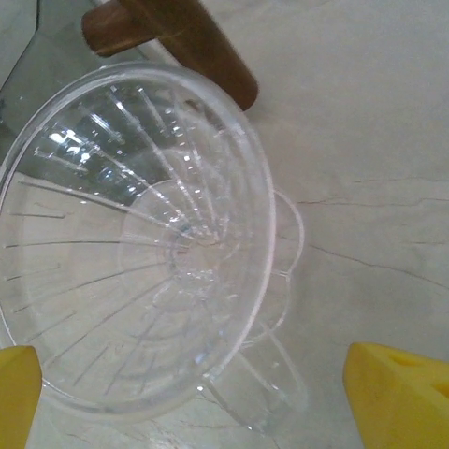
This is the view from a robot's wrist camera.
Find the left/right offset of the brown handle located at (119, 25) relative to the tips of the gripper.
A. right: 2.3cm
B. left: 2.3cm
B
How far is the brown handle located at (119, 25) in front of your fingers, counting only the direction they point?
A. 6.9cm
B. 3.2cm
A
